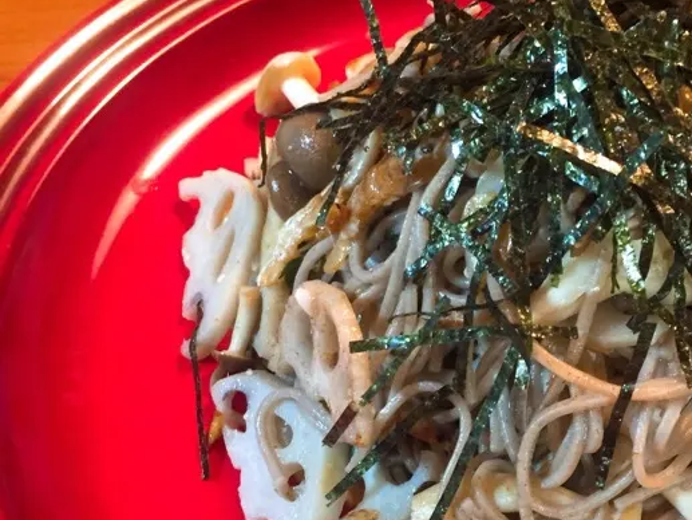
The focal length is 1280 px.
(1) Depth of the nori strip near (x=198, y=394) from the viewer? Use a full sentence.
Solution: The nori strip near (x=198, y=394) has a depth from the camera of 11.5 inches.
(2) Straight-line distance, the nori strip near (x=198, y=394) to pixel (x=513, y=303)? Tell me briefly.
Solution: The nori strip near (x=198, y=394) and pixel (x=513, y=303) are 3.3 inches apart.
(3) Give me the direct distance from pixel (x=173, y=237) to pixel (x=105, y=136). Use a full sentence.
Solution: The segment joining pixel (x=173, y=237) and pixel (x=105, y=136) has a length of 1.2 inches.
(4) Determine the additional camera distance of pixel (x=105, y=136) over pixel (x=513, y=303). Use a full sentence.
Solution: From the camera, pixel (x=105, y=136) is more distant than pixel (x=513, y=303) by 2.8 inches.
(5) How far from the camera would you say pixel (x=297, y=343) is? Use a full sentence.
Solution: The distance between the camera and pixel (x=297, y=343) comes out to 11.1 inches.
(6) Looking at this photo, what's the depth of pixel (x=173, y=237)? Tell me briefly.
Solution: The depth of pixel (x=173, y=237) is 12.6 inches.
